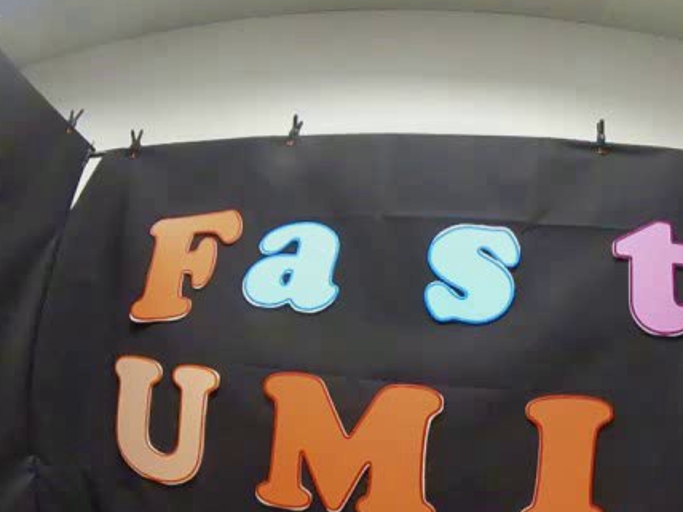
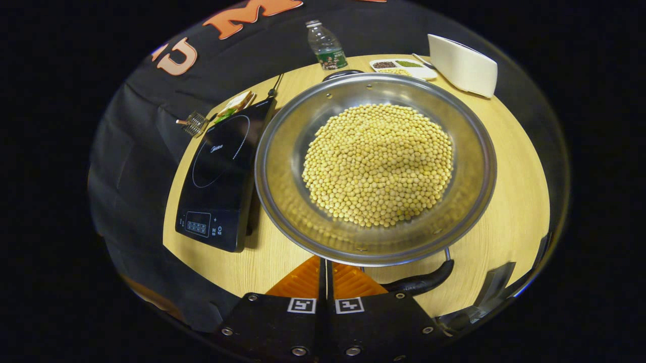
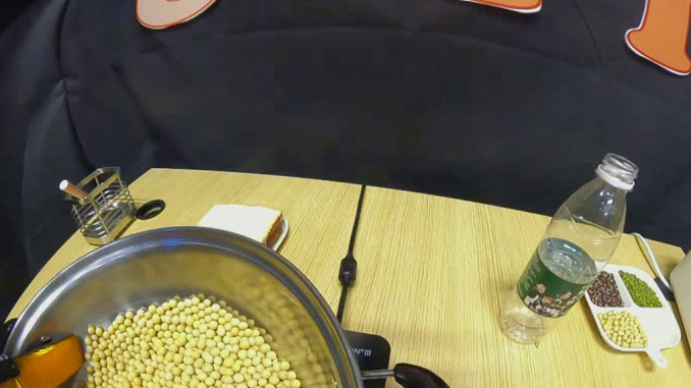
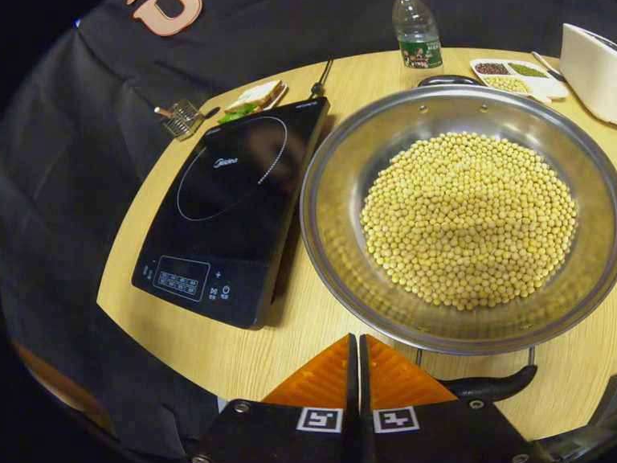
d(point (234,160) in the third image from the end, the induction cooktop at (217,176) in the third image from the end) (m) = 0.048
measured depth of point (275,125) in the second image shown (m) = 0.203
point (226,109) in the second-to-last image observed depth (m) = 0.557
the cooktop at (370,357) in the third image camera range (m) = 0.203
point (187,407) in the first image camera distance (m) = 0.954
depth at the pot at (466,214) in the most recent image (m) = 0.194
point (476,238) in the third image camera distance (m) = 0.403
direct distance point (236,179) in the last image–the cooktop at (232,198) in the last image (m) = 0.031
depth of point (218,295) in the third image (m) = 0.201
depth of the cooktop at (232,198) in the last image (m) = 0.286
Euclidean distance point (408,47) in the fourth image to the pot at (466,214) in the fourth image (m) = 0.275
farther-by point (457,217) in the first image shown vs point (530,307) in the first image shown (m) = 0.126
